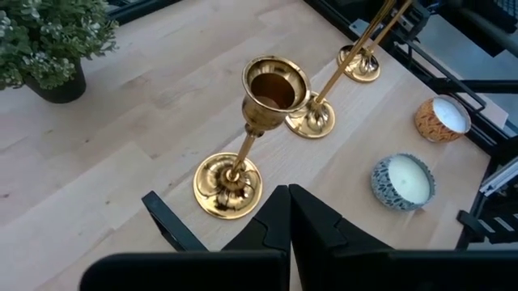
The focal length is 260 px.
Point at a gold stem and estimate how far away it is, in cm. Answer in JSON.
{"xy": [342, 65], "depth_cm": 25.5}
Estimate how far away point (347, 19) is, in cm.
65.4
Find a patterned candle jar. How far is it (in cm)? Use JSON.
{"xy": [401, 178], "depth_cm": 27.8}
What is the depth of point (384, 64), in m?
0.405
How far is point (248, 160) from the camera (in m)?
0.274
